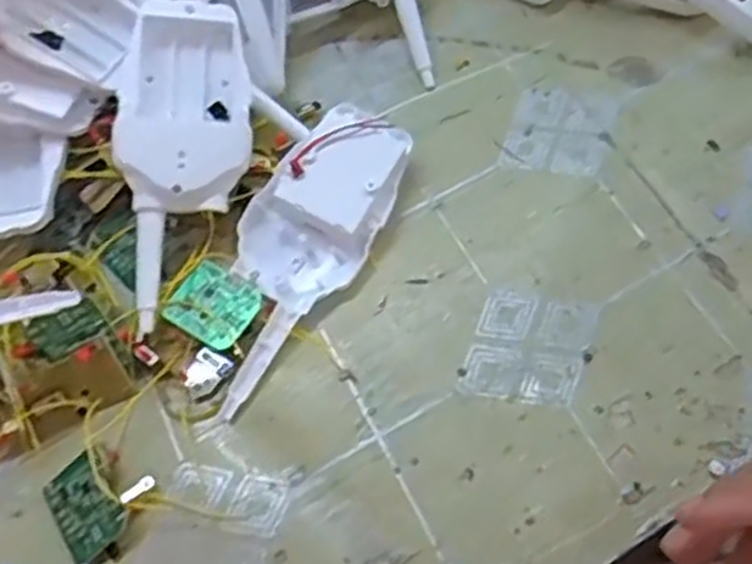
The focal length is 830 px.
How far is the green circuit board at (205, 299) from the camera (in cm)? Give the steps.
Edges: (181, 282), (249, 327)
Actual size ≈ 4.0 cm
Size in pixels = √((249 - 181)² + (327 - 282)²) = 82 px
Depth = focal length × actual size / size in pixels = 830 × 4.0 / 82 = 40.5 cm
